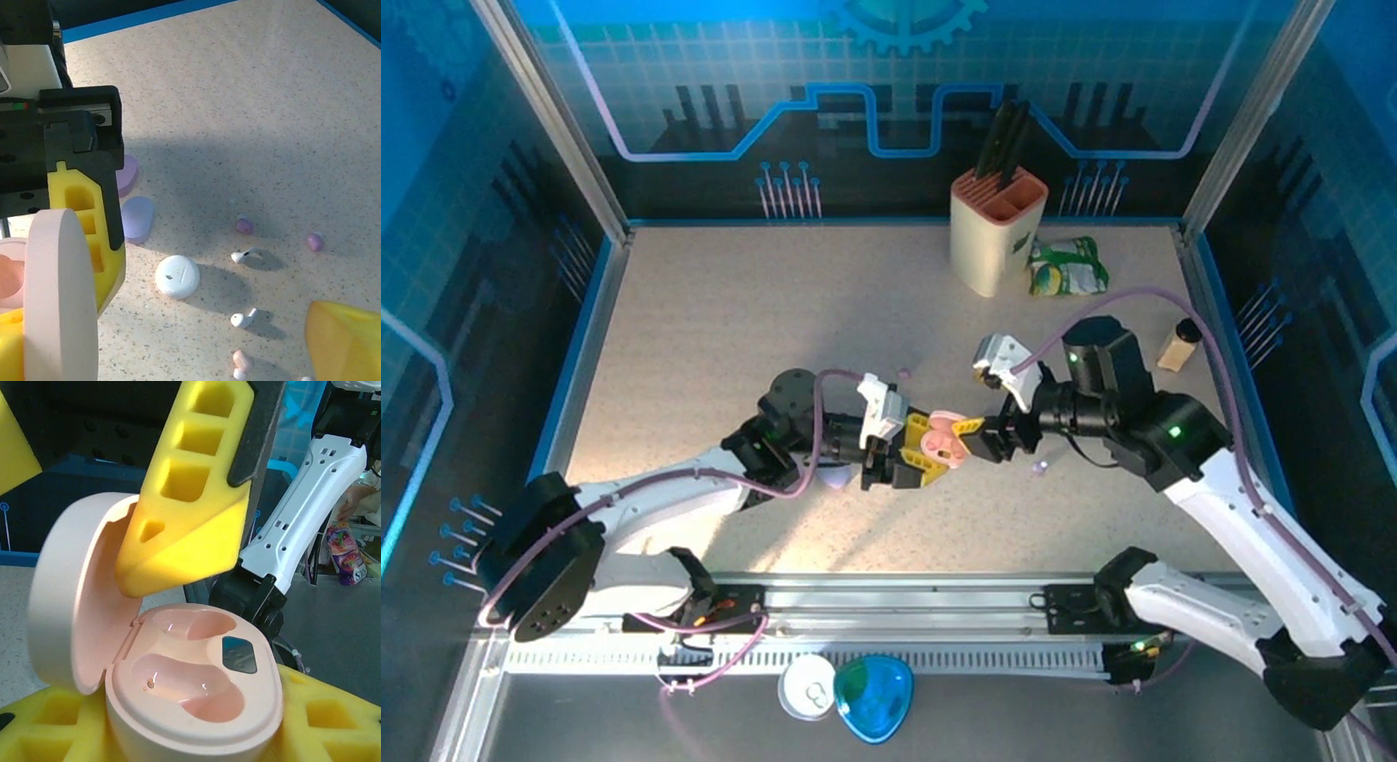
Next: point (x=230, y=154) or point (x=221, y=55), which is closer to the camera?
[1] point (x=230, y=154)
[2] point (x=221, y=55)
1
For this image, is the camera closer to the speckled beige table at (x=312, y=100) or not, when compared with point (x=68, y=148)?
[1] No
[2] Yes
1
Estimate how far point (x=0, y=86) lies from the speckled beige table at (x=312, y=100) in the physical scene.
[1] 53.9 cm
[2] 181.9 cm
[3] 99.0 cm
1
Say which is more distant from the camera: point (x=111, y=280) or point (x=44, y=312).
[1] point (x=44, y=312)
[2] point (x=111, y=280)
2
Could you estimate how far point (x=205, y=189) is from the camera?
[1] 45.5 cm
[2] 194.8 cm
[3] 94.1 cm
[4] 22.0 cm
1
Tell me the distance between the camera and point (x=0, y=86).
[1] 10.1 cm
[2] 20.1 cm
1
